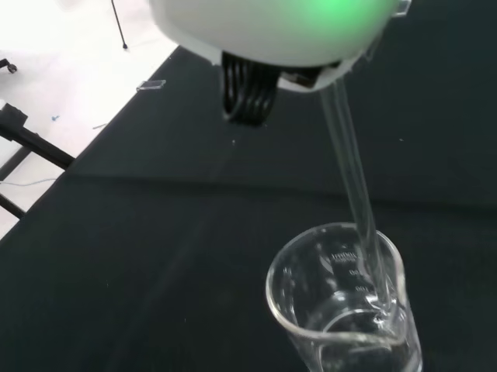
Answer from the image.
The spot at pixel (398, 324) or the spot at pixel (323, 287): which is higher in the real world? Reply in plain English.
The one that's higher is the spot at pixel (398, 324).
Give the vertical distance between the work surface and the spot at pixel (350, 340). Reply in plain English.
Measured up from the work surface, the spot at pixel (350, 340) is at 9.9cm.
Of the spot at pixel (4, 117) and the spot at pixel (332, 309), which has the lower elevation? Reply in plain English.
The one that's lower is the spot at pixel (332, 309).
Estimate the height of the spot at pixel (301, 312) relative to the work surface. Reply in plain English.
The spot at pixel (301, 312) is 6.1cm above the work surface.
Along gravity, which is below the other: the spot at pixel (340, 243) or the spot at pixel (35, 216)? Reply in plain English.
Of the spot at pixel (340, 243) and the spot at pixel (35, 216), the spot at pixel (35, 216) is lower.
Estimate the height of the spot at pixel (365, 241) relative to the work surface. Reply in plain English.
The spot at pixel (365, 241) is 8.8cm above the work surface.
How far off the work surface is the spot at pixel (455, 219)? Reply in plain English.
Measured up from the work surface, the spot at pixel (455, 219) is at 0.0cm.
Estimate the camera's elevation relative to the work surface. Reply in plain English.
The camera is 29.0cm above the work surface.
